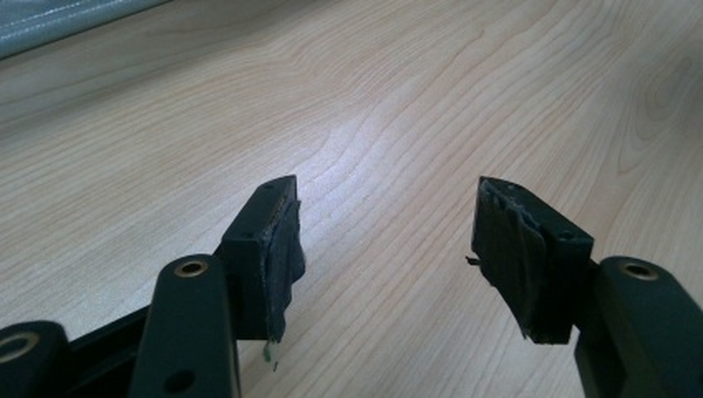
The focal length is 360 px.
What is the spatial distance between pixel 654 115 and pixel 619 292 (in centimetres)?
28.3

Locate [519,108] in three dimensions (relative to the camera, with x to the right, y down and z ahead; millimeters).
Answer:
(105, -57, 225)

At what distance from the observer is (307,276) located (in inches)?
5.62

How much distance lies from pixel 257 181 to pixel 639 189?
230 mm

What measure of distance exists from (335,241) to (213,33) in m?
0.125

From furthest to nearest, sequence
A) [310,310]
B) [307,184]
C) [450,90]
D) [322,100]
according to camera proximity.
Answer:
[450,90], [322,100], [307,184], [310,310]

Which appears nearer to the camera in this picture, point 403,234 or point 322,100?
point 403,234

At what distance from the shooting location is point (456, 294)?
6.18 inches

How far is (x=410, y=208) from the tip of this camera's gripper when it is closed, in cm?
6.1

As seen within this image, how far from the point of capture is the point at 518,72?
242 mm

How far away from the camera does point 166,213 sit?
0.138 meters

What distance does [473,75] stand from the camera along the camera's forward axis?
0.743ft

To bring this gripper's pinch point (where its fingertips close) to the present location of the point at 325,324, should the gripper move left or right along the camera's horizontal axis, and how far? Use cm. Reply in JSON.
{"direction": "left", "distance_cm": 2.0}

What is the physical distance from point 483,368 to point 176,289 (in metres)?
0.129

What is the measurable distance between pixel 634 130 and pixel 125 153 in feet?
1.014

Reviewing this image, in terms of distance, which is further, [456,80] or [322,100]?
[456,80]

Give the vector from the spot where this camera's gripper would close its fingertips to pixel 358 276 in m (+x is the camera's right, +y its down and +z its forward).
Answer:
(-0.007, 0.030, 0.037)

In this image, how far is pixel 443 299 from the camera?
0.506ft

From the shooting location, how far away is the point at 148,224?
13.5 centimetres

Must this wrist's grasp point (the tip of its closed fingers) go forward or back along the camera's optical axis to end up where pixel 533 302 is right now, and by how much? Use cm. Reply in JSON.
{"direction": "back", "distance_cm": 3.9}

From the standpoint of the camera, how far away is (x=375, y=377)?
13.3cm

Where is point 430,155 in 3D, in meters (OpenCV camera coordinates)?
(0.041, -0.023, 0.188)

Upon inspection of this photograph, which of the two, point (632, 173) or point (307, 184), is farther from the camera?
point (632, 173)

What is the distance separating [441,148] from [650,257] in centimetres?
13.4

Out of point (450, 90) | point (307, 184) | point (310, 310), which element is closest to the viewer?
point (310, 310)

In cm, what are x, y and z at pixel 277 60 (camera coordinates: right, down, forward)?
(-3.9, -7.3, 18.8)

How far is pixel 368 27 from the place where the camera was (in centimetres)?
21.9
